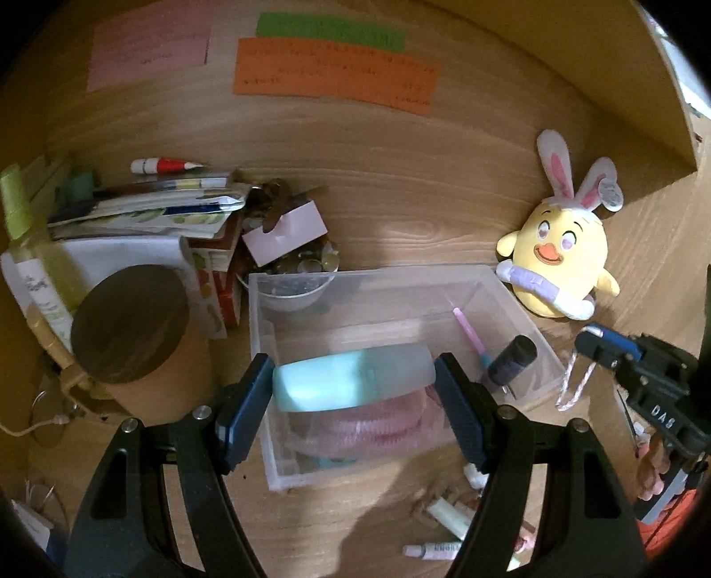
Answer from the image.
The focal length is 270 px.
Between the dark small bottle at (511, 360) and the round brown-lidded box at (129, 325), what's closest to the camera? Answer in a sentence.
Of the dark small bottle at (511, 360) and the round brown-lidded box at (129, 325), the camera is closer to the round brown-lidded box.
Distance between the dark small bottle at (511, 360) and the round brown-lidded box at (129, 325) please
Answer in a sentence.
The straight-line distance between the dark small bottle at (511, 360) and the round brown-lidded box at (129, 325) is 10.3 inches.
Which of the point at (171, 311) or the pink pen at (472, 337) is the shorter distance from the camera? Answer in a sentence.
Depth-wise, of the point at (171, 311) and the pink pen at (472, 337), the nearer is the point at (171, 311).
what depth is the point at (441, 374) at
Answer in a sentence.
Along the camera's viewing axis, the point at (441, 374) is 4.1 inches out.
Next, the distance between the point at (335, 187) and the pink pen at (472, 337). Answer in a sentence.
The distance separating the point at (335, 187) and the pink pen at (472, 337) is roughly 9.2 inches.
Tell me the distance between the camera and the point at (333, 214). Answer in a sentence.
Seen from the camera, the point at (333, 214) lies at a depth of 12.3 inches.
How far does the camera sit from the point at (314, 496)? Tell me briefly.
The depth of the point at (314, 496) is 6.3 inches.
